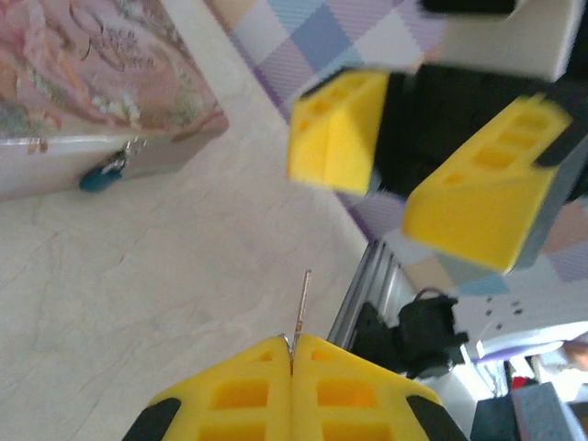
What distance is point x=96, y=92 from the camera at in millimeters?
Approximately 263 millimetres.
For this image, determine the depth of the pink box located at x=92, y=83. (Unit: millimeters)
The pink box located at x=92, y=83 sits about 265 millimetres away.
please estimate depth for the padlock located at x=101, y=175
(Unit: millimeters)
290 millimetres.
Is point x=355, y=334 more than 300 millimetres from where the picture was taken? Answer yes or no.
Yes.
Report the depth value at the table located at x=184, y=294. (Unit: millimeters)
It's 346 millimetres away.
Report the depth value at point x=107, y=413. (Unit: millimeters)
254 millimetres.
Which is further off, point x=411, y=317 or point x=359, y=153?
Point x=411, y=317 is further.
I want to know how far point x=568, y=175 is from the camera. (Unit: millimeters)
Approximately 102 millimetres.
